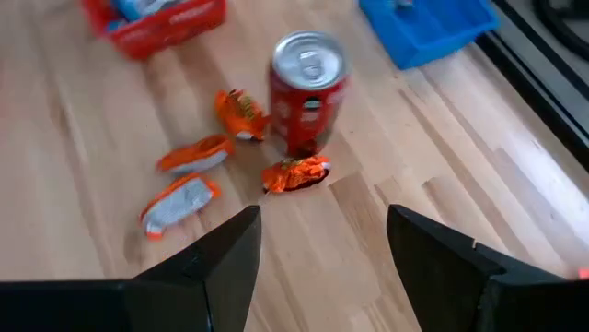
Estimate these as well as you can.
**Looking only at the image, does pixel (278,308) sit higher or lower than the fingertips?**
Lower.

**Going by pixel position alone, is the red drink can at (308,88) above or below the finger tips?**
Above.

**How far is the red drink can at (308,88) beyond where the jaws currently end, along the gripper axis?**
12.3 cm.

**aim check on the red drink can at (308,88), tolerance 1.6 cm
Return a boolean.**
False

